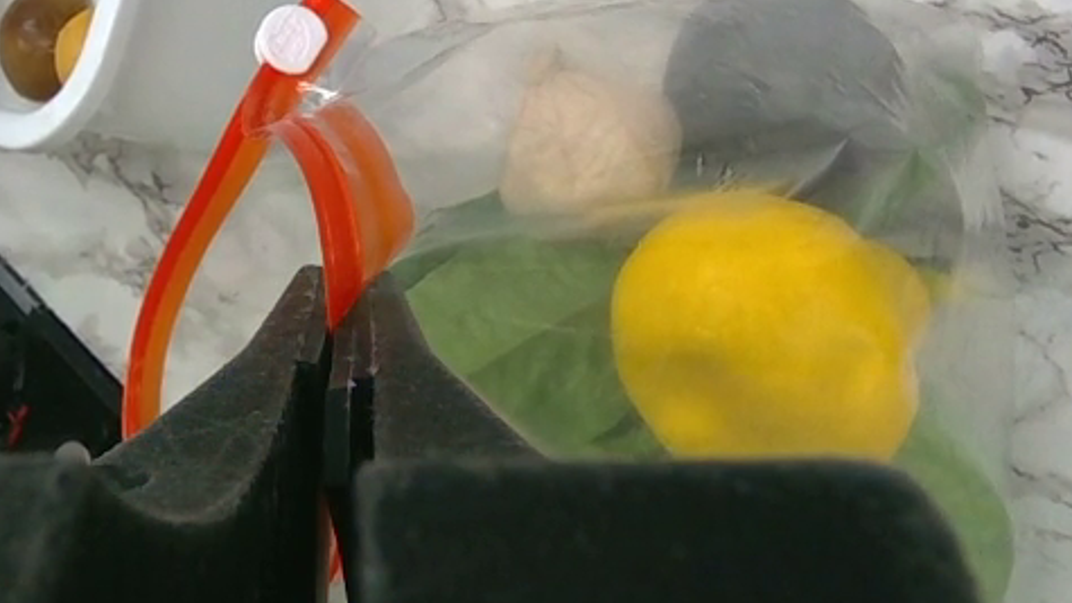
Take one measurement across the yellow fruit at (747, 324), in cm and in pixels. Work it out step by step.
Physical span ≈ 7.0 cm
Edges: (612, 323), (921, 327)
Span in the image = √((921 - 612)² + (327 - 323)²) = 309 px
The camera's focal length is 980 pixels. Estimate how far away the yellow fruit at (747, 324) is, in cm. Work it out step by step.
Depth = focal length × physical span / span in the image = 980 × 7.0 / 309 = 22.2 cm
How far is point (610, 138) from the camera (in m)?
0.263
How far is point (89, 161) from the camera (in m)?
0.583
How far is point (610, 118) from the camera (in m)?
0.264
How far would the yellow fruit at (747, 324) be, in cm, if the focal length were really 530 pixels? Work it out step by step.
Depth = focal length × physical span / span in the image = 530 × 7.0 / 309 = 12.0 cm
